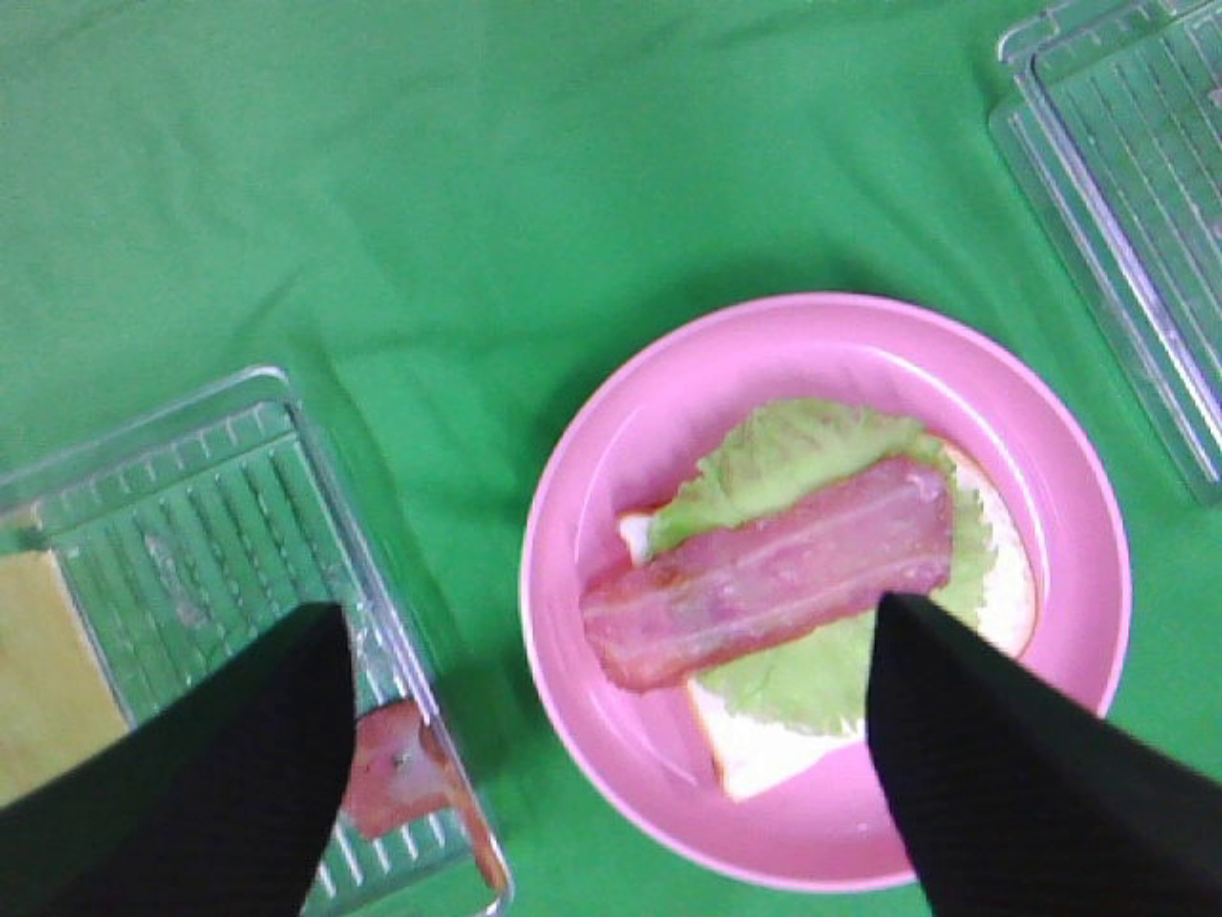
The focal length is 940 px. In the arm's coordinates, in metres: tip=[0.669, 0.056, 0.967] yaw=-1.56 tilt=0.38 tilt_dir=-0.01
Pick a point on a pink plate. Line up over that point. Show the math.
Pink plate: at (888, 354)
Where the gripper would land: (586, 515)
Offset right in the picture ≈ 0.110 m
Offset up in the picture ≈ 0.062 m
Picture right, in the arm's axes = (cos(yaw), sin(yaw)) = (cos(-1.56), sin(-1.56)) = (0.011, -1.000)
Picture up, in the arm's axes = (-sin(yaw), cos(yaw)) = (1.000, 0.011)
Move = offset right × picture right + offset up × picture up = 0.110 × (0.011, -1.000) + 0.062 × (1.000, 0.011) = (0.063, -0.109) m
Goal = tip + move = (0.669, 0.056) + (0.063, -0.109) = (0.732, -0.053) m
Distance to move = √(0.063² + (-0.109)²) = 0.126 m
Already lined up (within 0.02 m)? 0.126 ≥ 0.02, so no
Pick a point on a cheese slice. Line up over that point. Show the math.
Cheese slice: at (62, 715)
Where the gripper would land: (586, 515)
Offset right in the picture ≈ -0.180 m
Offset up in the picture ≈ -0.070 m
Picture right, in the arm's axes = (cos(yaw), sin(yaw)) = (cos(-1.56), sin(-1.56)) = (0.011, -1.000)
Picture up, in the arm's axes = (-sin(yaw), cos(yaw)) = (1.000, 0.011)
Move = offset right × picture right + offset up × picture up = -0.180 × (0.011, -1.000) + (-0.070) × (1.000, 0.011) = (-0.072, 0.179) m
Goal = tip + move = (0.669, 0.056) + (-0.072, 0.179) = (0.597, 0.235) m
Distance to move = √((-0.072)² + 0.179²) = 0.193 m
Already lined up (within 0.02 m)? 0.193 ≥ 0.02, so no
